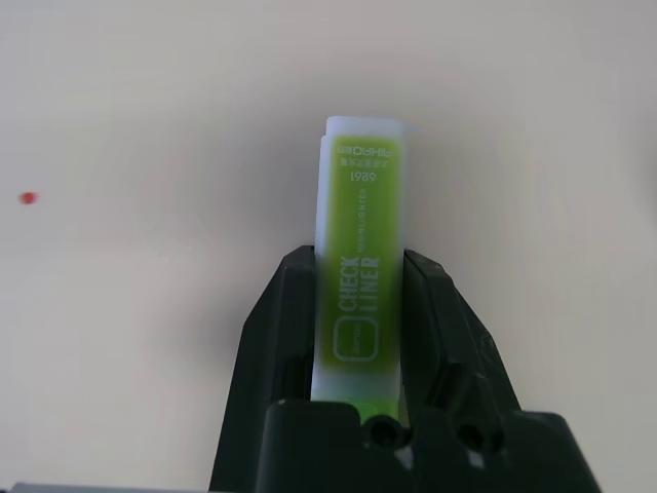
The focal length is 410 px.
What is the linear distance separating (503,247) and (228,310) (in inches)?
3.24

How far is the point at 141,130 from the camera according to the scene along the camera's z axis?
0.127 m

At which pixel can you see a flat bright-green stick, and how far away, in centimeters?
(358, 184), 10.6 centimeters

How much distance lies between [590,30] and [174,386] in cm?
16.4

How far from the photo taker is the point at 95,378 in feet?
0.390

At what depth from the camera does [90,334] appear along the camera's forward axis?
4.74 inches

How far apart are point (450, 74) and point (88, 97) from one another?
0.373 feet

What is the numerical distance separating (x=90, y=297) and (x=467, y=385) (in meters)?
0.108

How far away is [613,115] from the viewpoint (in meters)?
0.120

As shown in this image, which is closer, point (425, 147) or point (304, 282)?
point (304, 282)

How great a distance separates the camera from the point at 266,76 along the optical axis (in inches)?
4.97

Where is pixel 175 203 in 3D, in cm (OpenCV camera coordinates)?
(-4.6, -1.3, 12.4)

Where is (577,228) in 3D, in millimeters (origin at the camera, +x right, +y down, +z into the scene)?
(73, -5, 117)

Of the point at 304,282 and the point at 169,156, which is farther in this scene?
the point at 169,156

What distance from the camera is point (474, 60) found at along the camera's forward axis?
123 millimetres

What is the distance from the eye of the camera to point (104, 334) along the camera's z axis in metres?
0.120

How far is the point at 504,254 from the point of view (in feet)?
0.385
